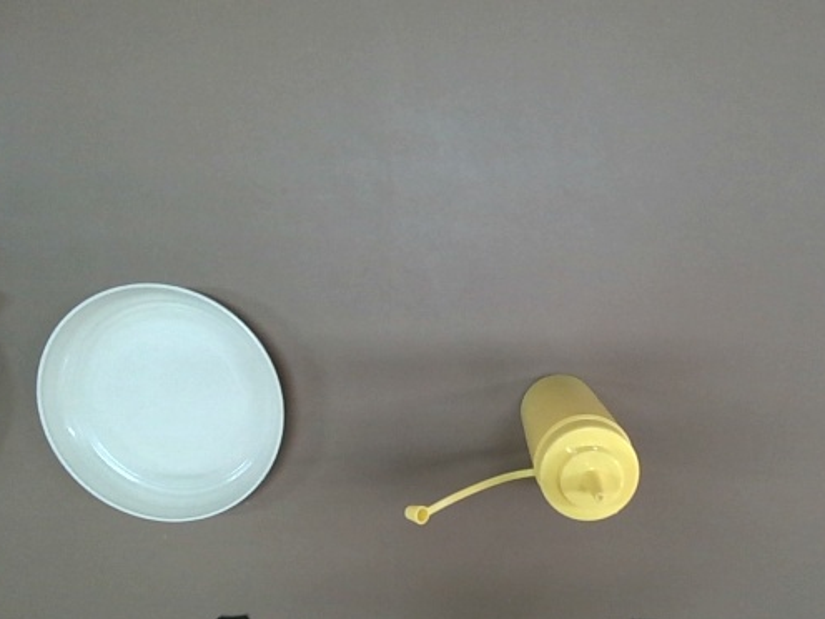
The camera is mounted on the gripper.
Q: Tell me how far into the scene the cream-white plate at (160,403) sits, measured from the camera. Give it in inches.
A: 21.2 in
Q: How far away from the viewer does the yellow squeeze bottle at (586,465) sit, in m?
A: 0.384 m
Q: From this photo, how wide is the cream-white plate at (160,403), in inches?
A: 7.8 in
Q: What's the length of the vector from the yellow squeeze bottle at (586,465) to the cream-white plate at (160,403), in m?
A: 0.370 m
